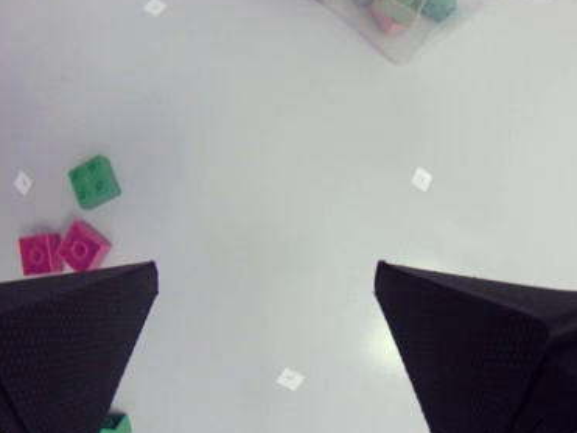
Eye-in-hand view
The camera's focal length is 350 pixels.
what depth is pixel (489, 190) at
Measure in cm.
29.0 cm.
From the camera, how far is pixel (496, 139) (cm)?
29.3 cm.
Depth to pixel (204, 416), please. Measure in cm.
25.9 cm.
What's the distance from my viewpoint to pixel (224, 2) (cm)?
27.0 cm.
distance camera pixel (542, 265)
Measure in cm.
29.5 cm.
